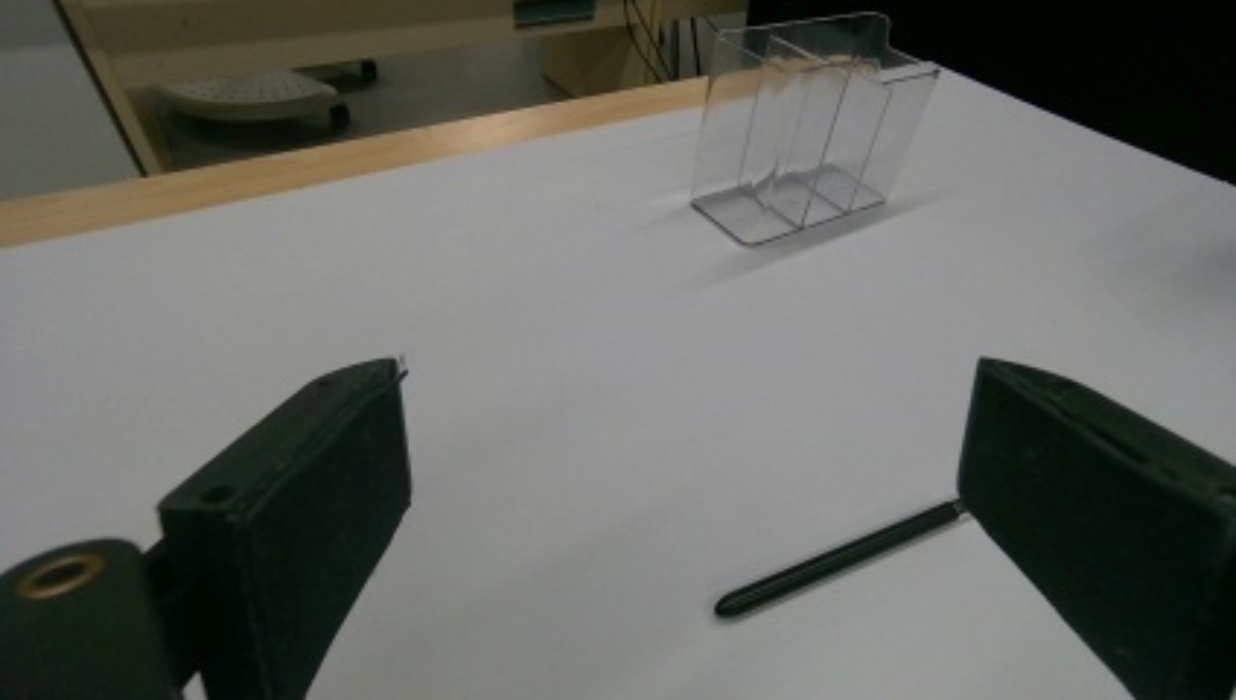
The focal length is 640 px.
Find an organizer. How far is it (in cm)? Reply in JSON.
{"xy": [806, 123], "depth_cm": 32.3}
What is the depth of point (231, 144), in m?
1.668
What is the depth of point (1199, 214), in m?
0.433
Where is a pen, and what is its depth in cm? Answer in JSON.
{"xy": [838, 561], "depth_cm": 22.0}
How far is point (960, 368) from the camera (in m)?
0.302
